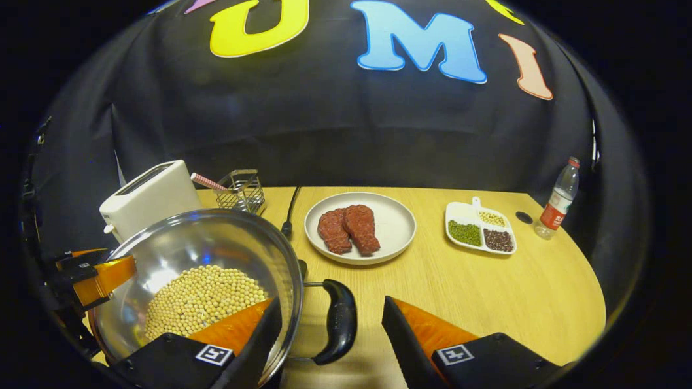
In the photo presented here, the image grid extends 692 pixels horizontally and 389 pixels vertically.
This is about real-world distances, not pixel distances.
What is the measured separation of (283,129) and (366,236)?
378mm

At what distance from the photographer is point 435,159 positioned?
53.1 centimetres

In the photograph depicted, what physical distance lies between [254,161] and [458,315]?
0.63m

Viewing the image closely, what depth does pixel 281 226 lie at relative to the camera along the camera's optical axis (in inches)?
15.68

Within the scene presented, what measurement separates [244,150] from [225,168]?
0.304 ft

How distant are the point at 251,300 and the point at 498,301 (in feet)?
1.15

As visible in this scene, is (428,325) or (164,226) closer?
(428,325)

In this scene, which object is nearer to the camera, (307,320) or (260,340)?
(260,340)

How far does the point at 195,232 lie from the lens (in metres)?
0.24

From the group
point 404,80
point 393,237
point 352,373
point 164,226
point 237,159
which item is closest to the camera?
point 352,373

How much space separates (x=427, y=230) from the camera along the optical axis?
39.2 centimetres

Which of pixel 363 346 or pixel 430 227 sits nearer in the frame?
pixel 363 346

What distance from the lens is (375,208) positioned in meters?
0.45

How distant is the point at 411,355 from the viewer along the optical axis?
70mm

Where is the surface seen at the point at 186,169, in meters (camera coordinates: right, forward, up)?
(-0.345, 0.359, 0.075)

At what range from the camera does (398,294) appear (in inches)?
10.31

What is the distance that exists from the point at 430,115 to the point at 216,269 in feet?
1.90

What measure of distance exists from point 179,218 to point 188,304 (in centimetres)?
14.1

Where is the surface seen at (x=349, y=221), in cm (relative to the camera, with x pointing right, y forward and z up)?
(0.7, 37.0, -5.5)

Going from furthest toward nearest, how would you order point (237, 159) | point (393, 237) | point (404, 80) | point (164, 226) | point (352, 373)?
point (237, 159) > point (404, 80) > point (393, 237) > point (164, 226) > point (352, 373)

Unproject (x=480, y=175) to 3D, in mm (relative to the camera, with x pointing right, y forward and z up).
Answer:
(405, 540, 76)

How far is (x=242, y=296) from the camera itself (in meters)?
0.19

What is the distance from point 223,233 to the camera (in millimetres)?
240
